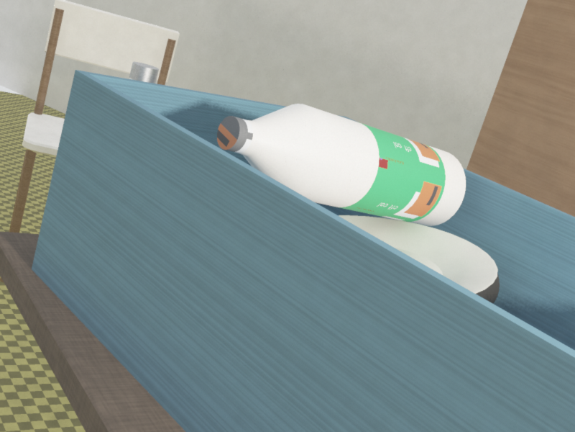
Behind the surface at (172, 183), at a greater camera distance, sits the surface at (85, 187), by 0.11 m.
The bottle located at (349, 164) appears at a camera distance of 0.74 m.
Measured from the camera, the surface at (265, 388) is 0.57 m away.
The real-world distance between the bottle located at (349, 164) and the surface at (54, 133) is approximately 1.95 m.
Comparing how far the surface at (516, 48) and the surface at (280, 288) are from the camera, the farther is the surface at (516, 48).
